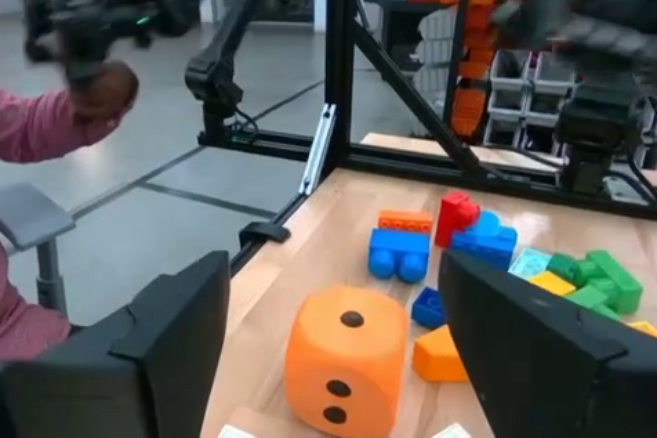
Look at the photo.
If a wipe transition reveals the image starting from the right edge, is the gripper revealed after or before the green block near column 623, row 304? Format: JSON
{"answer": "after"}
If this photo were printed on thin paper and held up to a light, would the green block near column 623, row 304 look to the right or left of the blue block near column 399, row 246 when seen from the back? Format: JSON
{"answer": "left"}
